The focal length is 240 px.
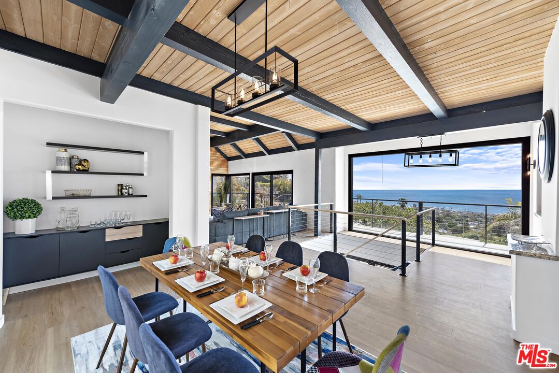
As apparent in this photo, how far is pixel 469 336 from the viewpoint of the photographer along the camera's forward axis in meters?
2.25

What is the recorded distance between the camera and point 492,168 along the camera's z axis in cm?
555

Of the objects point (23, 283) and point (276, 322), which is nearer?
point (276, 322)

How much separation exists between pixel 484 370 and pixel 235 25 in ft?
11.3

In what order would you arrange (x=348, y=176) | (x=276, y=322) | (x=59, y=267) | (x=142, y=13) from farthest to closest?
1. (x=348, y=176)
2. (x=59, y=267)
3. (x=142, y=13)
4. (x=276, y=322)

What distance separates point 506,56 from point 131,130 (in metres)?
5.27

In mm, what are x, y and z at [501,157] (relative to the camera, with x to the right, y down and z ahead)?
(4985, -645, 5352)

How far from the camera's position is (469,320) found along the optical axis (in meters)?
2.53

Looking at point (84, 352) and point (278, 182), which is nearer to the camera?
point (84, 352)

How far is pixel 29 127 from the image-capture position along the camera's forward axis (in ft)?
10.6

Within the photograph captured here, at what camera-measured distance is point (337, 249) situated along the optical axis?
5.35 m

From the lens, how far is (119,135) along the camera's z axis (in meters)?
4.00

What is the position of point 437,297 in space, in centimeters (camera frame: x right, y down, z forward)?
(202, 142, 305)

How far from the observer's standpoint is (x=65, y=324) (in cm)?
238

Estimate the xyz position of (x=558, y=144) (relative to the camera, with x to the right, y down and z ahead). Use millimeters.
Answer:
(2533, -383, 2164)

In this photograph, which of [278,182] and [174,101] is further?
[278,182]

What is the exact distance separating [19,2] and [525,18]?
4156 mm

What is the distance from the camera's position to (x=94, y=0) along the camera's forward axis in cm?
164

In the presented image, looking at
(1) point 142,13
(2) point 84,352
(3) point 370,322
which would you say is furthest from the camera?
(3) point 370,322

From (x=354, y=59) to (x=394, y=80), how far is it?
89 cm

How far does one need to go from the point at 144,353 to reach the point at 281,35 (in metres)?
2.68

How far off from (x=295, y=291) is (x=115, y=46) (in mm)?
2869

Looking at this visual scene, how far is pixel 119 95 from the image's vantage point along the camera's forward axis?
2818mm
